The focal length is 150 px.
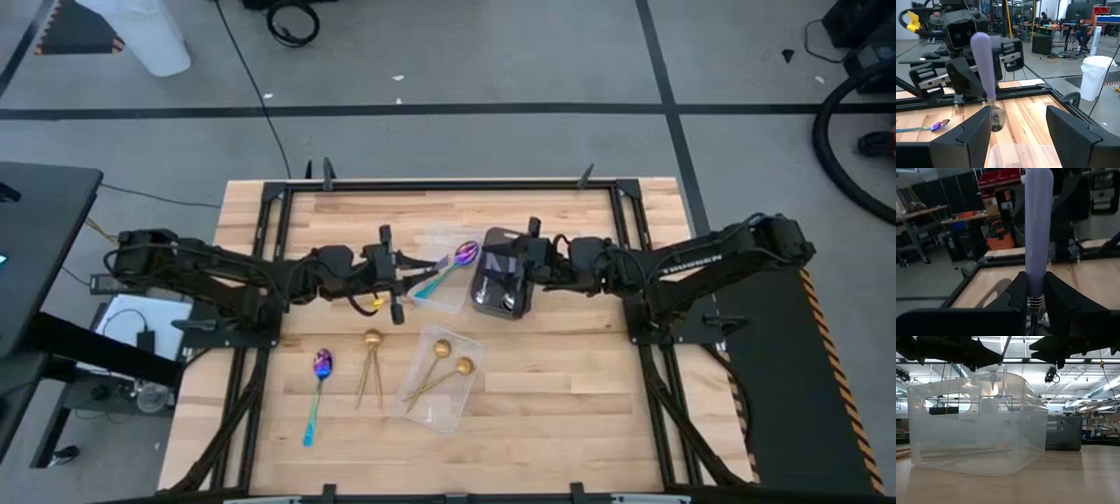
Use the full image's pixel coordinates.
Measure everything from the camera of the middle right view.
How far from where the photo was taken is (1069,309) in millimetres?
58

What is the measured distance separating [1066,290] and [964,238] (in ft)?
9.642

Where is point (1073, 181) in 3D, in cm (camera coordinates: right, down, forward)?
(7.7, -8.3, 17.5)

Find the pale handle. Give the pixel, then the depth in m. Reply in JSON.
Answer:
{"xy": [1033, 291], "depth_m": 0.097}

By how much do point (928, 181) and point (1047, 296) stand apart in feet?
18.510

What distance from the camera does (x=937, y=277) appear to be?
104.89 inches

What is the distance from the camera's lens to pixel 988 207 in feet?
8.793

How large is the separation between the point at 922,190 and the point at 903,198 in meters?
0.639

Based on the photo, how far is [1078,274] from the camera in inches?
18.67

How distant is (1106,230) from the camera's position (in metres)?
2.793

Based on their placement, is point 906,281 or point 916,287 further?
point 906,281

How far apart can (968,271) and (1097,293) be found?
0.473 m

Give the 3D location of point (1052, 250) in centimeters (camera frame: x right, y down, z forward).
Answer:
(17.5, -0.6, 58.7)

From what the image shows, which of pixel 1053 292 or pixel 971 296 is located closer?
pixel 1053 292

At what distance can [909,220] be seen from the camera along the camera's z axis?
11.045 feet

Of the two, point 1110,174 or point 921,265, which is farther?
point 921,265

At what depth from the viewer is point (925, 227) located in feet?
11.574

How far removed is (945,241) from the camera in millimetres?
2983
